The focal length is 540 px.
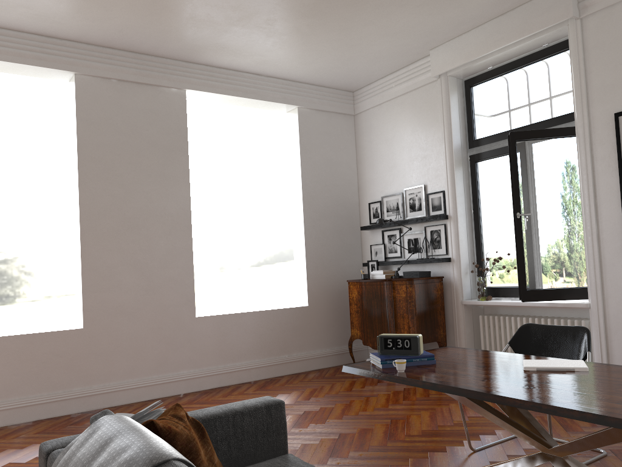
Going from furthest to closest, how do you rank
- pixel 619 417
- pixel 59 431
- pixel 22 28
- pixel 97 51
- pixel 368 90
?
pixel 368 90 > pixel 97 51 > pixel 22 28 > pixel 59 431 > pixel 619 417

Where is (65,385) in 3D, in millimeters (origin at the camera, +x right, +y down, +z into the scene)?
(-2566, 1470, 5639)

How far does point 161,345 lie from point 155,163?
83.6 inches

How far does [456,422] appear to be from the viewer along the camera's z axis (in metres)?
4.61

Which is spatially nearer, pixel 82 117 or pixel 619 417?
pixel 619 417

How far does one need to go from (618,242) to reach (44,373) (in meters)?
5.77

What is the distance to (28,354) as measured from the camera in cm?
546

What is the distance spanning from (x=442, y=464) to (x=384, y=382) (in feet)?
8.75

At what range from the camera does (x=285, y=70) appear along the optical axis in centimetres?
708

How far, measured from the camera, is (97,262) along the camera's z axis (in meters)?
5.90

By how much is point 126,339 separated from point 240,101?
338cm

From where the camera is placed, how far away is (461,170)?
662 cm

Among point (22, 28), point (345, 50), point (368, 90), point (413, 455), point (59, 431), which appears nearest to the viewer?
point (413, 455)

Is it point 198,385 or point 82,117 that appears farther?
point 198,385

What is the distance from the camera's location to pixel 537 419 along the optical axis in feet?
15.0

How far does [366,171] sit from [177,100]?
2.87 m

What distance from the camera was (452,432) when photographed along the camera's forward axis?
4348mm

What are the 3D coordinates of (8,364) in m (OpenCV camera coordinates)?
(-3.01, 1.19, 5.36)

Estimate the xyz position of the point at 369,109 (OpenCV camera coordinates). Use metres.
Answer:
(0.85, -1.97, 7.82)

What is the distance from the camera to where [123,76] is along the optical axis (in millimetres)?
6157

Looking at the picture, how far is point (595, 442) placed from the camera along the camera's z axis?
249 centimetres

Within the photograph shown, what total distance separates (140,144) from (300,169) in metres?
2.22

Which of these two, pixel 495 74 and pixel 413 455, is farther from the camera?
pixel 495 74
